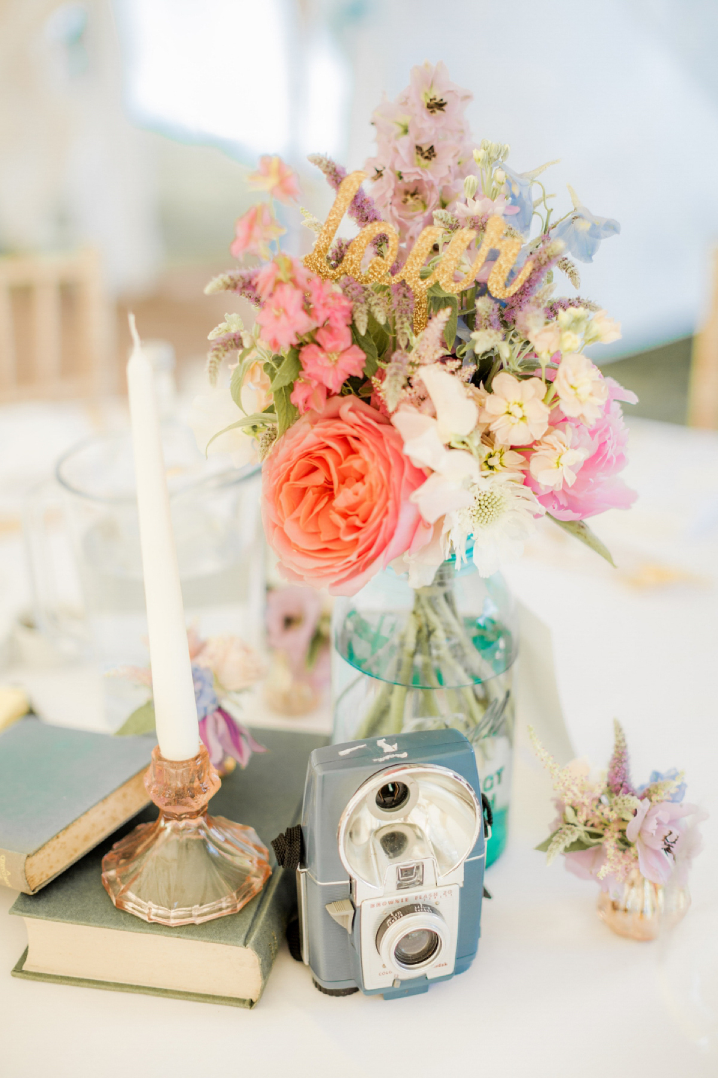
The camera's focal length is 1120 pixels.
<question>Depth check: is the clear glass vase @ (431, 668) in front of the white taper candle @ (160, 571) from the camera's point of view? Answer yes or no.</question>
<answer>no</answer>
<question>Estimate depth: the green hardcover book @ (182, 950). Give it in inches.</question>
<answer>21.5 in</answer>
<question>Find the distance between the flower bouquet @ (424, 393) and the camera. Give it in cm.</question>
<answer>50.0 cm</answer>
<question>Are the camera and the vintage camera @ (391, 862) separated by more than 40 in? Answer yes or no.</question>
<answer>no</answer>
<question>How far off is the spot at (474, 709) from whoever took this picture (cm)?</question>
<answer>60.2 cm</answer>
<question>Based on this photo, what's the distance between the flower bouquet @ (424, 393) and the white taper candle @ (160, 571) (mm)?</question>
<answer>143 mm</answer>
